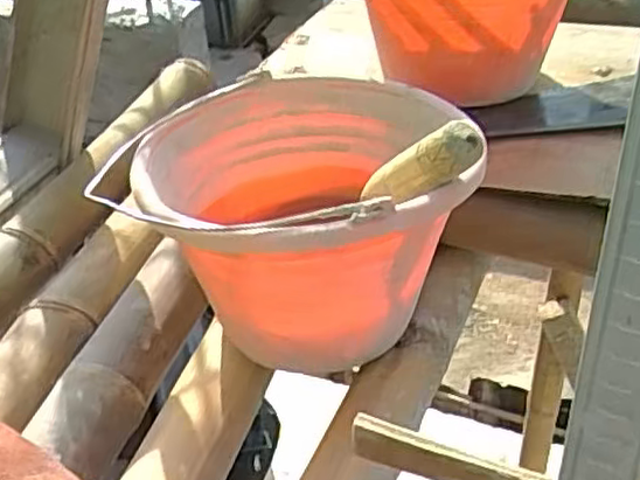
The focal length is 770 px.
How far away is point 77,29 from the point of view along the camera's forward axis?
29.81 inches

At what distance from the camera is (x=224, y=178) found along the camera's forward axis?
0.654 metres

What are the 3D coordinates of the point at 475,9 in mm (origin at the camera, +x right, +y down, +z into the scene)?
(133, -197, 653)

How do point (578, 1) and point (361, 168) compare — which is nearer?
point (361, 168)

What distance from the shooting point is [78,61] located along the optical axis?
77.4cm

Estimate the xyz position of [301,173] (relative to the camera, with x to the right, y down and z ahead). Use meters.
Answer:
(-0.016, -0.057, 0.664)

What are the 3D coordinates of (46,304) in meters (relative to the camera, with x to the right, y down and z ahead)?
(-0.236, 0.055, 0.673)

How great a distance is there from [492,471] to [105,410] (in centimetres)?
30.6

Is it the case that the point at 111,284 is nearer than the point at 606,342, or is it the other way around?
the point at 606,342

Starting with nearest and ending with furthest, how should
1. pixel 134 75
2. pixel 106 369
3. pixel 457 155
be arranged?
pixel 457 155 < pixel 106 369 < pixel 134 75

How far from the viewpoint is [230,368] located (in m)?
0.602

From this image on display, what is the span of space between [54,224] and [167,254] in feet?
0.446

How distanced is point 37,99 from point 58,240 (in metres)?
0.184

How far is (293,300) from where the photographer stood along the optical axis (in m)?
0.531

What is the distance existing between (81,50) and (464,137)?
1.503 ft

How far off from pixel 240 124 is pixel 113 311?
188mm

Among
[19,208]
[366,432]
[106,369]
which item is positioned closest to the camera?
[366,432]

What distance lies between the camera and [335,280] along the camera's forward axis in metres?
0.517

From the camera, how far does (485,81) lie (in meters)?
0.704

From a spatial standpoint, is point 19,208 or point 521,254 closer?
point 521,254

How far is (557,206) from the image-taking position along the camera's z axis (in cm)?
62.6

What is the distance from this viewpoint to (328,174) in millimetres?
661

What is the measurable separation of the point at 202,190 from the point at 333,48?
32.8 centimetres
